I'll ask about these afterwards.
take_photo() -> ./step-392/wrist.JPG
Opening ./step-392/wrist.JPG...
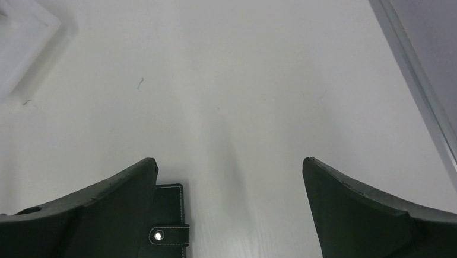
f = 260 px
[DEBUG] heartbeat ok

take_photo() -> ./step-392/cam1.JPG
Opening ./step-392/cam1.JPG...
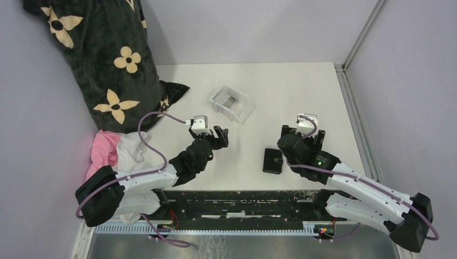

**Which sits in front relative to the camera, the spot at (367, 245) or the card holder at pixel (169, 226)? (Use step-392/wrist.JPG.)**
the spot at (367, 245)

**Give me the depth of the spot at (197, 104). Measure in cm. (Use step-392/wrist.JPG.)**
32.9 cm

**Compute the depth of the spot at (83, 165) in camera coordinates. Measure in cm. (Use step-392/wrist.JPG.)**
29.7 cm

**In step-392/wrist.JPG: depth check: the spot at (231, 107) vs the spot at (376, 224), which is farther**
the spot at (231, 107)

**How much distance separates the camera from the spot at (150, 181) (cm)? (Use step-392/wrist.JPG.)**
13.7 cm

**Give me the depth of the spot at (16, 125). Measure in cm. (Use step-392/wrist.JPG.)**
30.5 cm

